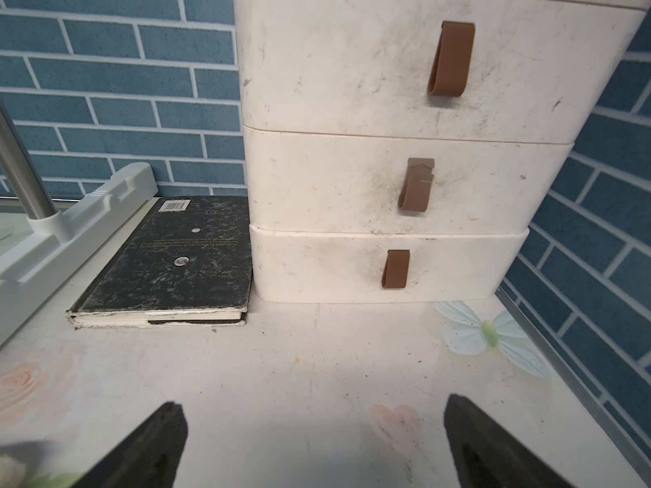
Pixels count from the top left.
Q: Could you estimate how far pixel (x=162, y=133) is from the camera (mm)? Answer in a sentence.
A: The z-distance from the camera to pixel (x=162, y=133) is 423 mm.
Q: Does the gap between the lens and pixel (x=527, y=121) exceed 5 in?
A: Yes.
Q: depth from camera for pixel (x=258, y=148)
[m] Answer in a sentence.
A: From the viewpoint of this photo, pixel (x=258, y=148) is 0.204 m away.
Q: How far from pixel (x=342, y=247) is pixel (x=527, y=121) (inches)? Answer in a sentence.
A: distance from pixel (x=527, y=121) to pixel (x=342, y=247) is roughly 6.4 in
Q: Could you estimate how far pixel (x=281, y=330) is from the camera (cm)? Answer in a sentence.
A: Along the camera's viewing axis, pixel (x=281, y=330) is 25.3 cm out.
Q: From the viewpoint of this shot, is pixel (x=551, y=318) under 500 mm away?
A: Yes.
